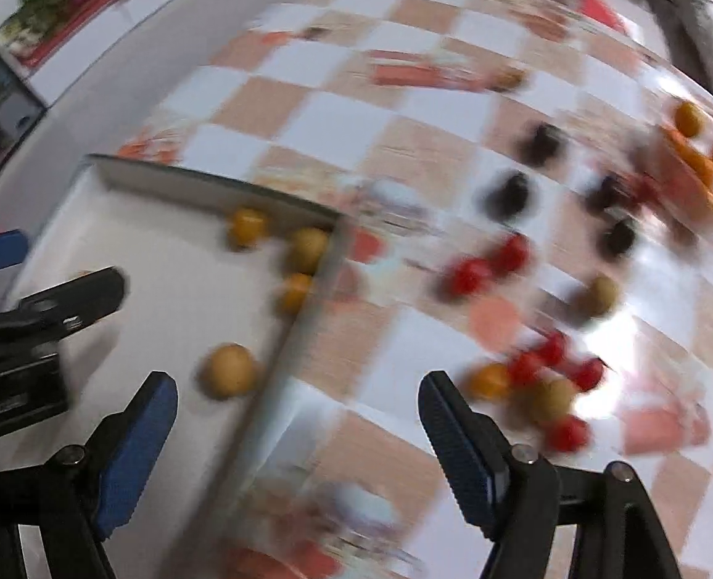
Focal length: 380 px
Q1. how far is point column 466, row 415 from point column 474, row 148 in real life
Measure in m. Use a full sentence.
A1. The direct distance between point column 474, row 148 and point column 466, row 415 works out to 0.20 meters.

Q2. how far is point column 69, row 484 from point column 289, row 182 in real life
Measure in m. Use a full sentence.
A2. The direct distance between point column 289, row 182 and point column 69, row 484 works out to 0.22 meters.

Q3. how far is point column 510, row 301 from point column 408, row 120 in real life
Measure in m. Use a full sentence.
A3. The direct distance between point column 408, row 120 and point column 510, row 301 works out to 0.14 meters.

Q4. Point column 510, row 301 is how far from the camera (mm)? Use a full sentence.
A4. The distance between the lens and point column 510, row 301 is 204 millimeters.

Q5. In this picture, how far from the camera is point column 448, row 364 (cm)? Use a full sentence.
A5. Point column 448, row 364 has a depth from the camera of 19 centimeters.

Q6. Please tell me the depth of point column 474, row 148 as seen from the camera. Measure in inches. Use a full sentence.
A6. The camera sees point column 474, row 148 at a depth of 10 inches.

